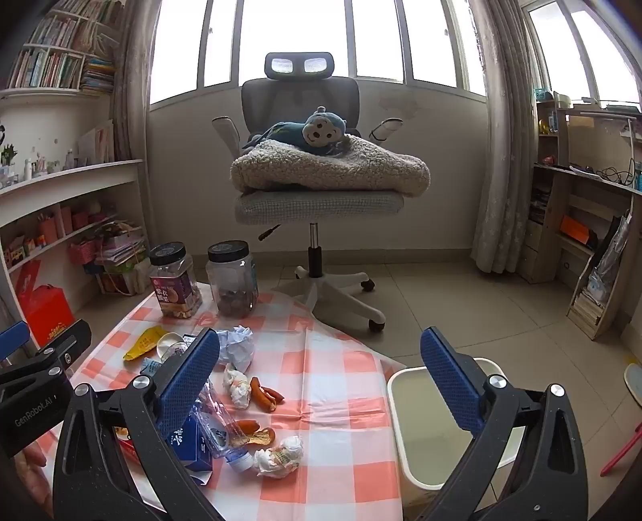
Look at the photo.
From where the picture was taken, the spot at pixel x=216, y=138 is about 1.170m away.
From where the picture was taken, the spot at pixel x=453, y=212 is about 1.344m away.
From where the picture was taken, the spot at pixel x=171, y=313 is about 0.517m away.
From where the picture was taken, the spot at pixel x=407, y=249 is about 1.434m away.
